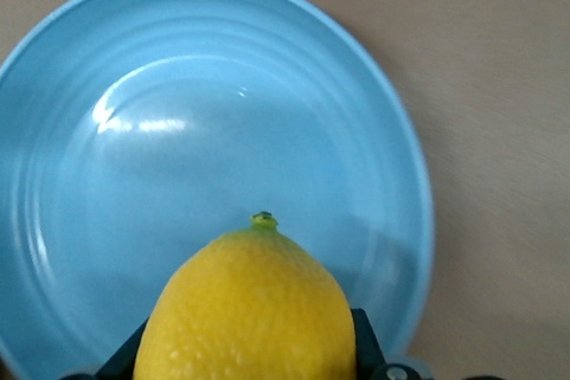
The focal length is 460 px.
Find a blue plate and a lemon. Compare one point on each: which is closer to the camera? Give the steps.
Blue plate: at (181, 102), depth ≈ 19.7 cm
Lemon: at (244, 356), depth ≈ 10.4 cm
Compare the depths: 10.4 < 19.7
Answer: lemon
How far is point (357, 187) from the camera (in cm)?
18.0
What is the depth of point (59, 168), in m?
0.207
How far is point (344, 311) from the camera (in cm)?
12.7
